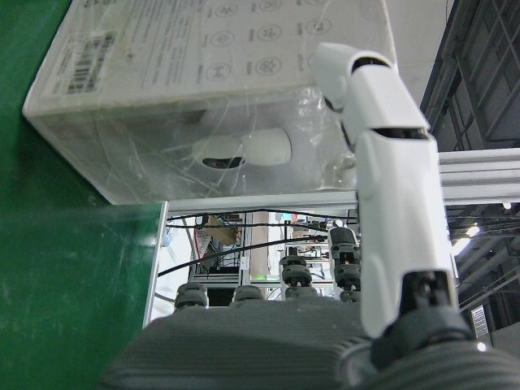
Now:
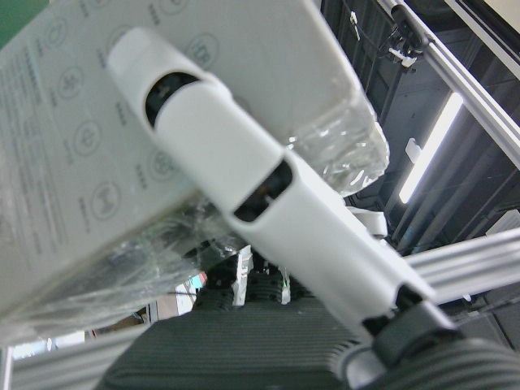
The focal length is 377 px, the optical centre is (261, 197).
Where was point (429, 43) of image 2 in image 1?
out of view
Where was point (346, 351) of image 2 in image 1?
on the gripper
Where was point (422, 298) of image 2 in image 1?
on the gripper
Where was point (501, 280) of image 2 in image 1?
out of view
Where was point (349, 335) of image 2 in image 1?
on the gripper
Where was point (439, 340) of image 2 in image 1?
on the gripper
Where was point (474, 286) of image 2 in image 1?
out of view
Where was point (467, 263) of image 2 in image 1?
out of view
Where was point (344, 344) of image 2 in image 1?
on the gripper
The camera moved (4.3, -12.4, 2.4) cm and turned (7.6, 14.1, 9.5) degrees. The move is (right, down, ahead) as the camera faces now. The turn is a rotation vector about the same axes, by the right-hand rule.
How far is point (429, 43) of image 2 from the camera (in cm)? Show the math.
Same point in image 1: out of view, so can't triangulate
Estimated depth: about 75.9 cm
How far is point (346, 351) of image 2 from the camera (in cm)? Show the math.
Same point in image 1: it moves with the camera, so can't triangulate
Estimated depth: about 12.0 cm
